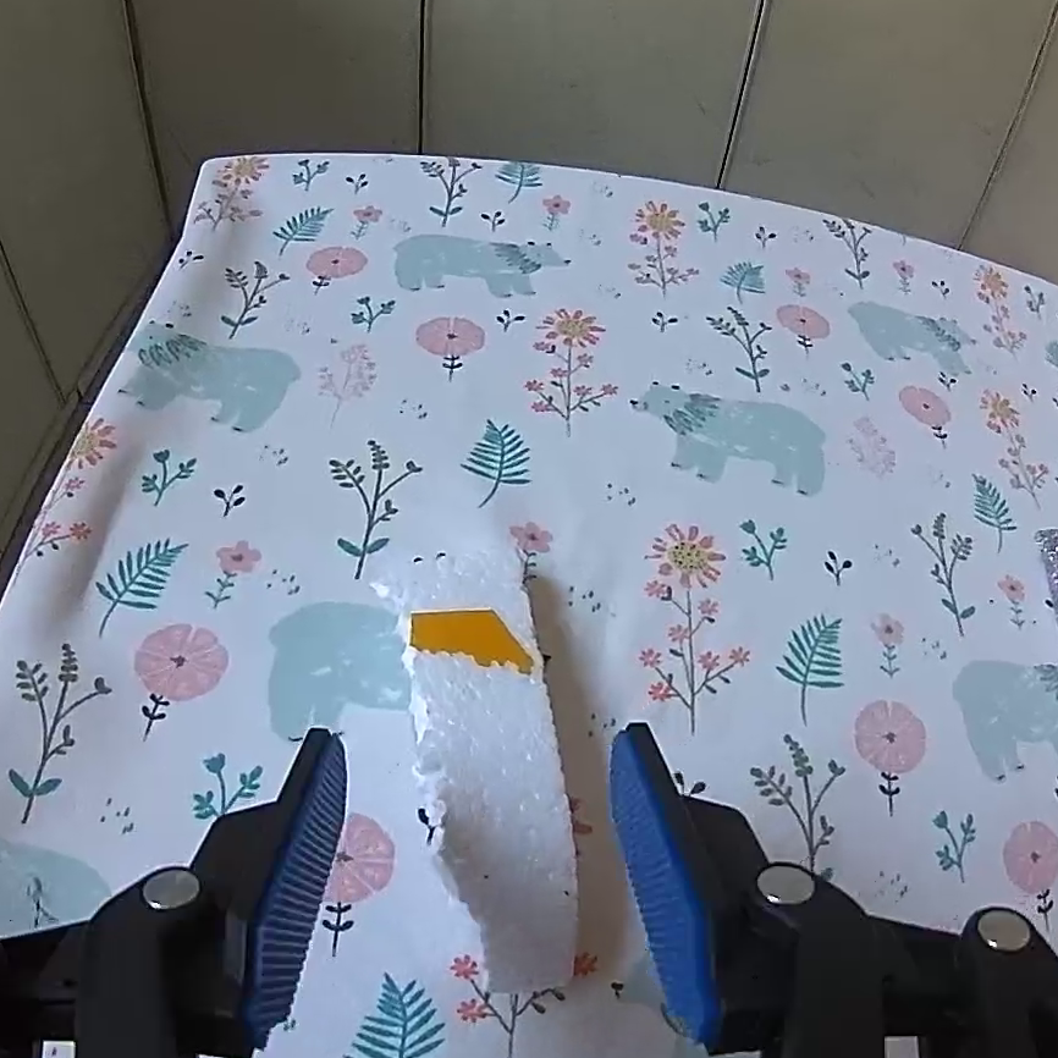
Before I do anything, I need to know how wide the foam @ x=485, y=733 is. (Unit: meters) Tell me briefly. Something like 0.028 meters.
